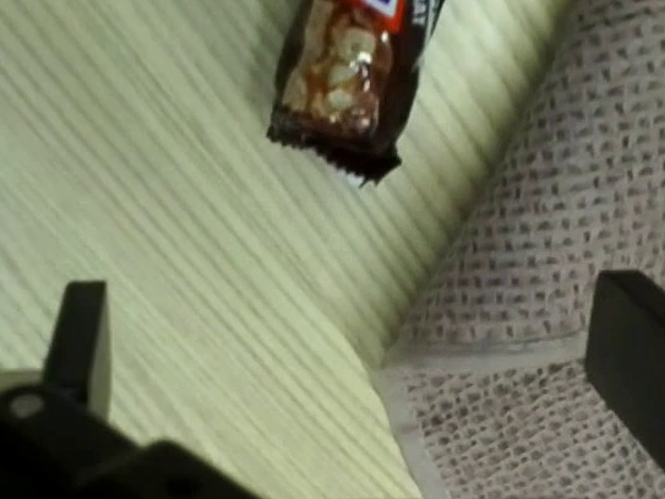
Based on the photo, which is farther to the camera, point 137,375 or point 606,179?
point 137,375

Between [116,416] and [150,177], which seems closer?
[150,177]

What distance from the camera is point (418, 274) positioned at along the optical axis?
0.812ft

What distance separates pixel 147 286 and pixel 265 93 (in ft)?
0.196

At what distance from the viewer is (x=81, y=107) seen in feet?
0.686

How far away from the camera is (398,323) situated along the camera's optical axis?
0.830 ft

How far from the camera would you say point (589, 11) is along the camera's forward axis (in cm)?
21.0

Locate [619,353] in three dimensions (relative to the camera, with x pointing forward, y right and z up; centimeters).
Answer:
(15.7, 4.6, -1.7)

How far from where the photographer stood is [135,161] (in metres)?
0.218

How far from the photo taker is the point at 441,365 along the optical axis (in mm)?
224

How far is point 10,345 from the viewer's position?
233 millimetres

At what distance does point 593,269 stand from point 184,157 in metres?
0.099

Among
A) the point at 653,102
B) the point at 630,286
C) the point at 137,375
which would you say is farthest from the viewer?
the point at 137,375

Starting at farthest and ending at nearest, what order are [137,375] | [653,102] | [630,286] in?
[137,375] → [653,102] → [630,286]

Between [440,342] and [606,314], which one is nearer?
[606,314]

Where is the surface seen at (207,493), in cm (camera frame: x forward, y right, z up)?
(8.9, -1.2, -2.4)

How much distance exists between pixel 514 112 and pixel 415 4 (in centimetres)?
5.7

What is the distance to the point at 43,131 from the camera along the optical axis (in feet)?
0.688

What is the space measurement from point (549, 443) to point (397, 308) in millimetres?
65

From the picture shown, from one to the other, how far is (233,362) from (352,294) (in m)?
0.038

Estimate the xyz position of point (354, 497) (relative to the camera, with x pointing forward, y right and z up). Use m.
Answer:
(0.277, 0.006, -0.074)

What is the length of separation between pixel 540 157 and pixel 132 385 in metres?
0.122

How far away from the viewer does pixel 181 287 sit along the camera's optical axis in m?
0.235
